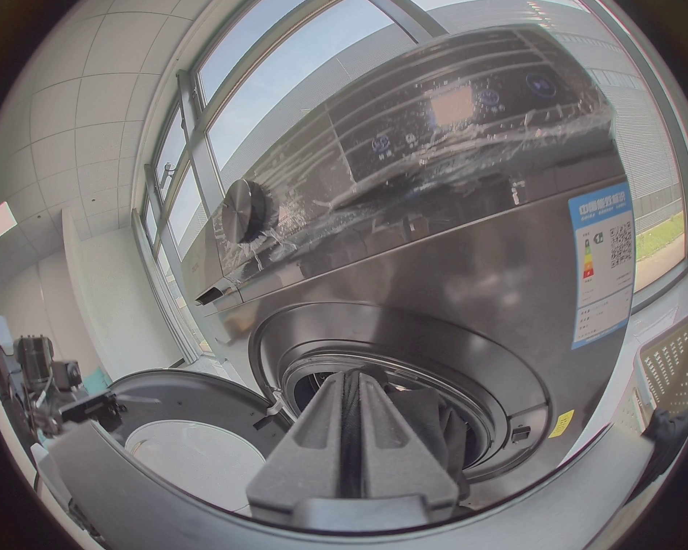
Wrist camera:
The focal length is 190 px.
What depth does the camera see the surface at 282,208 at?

Around 13.9 centimetres.

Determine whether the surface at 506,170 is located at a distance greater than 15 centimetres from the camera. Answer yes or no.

No.

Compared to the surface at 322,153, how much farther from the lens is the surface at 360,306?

Around 3.6 centimetres.

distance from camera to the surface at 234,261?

Around 18.6 centimetres.

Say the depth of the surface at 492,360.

Around 11.6 centimetres.

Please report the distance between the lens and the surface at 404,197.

Around 9.9 centimetres.

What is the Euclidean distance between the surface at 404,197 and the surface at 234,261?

Around 17.6 centimetres.

